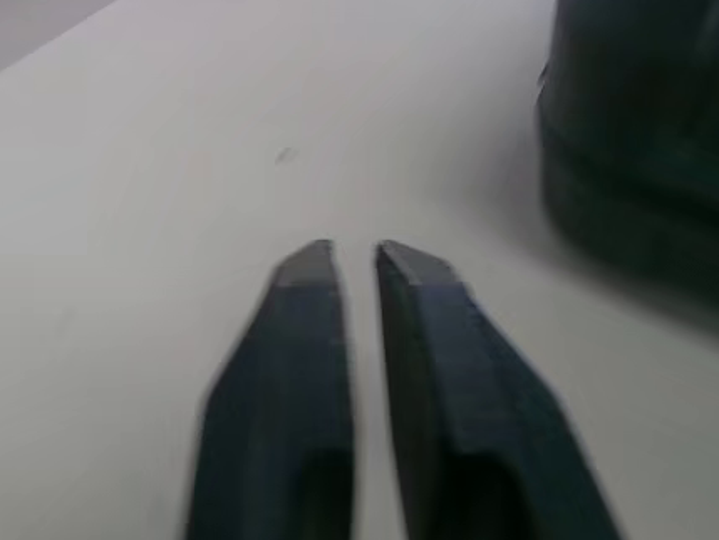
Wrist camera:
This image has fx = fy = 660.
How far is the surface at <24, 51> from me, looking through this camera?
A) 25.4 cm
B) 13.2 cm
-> A
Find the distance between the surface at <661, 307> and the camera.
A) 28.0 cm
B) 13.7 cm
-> B
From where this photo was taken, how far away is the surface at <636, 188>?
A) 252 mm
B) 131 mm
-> B
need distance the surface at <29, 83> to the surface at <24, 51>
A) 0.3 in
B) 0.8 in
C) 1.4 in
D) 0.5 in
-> C
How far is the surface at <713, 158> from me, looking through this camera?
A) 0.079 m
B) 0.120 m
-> B
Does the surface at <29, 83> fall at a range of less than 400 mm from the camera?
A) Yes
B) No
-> A
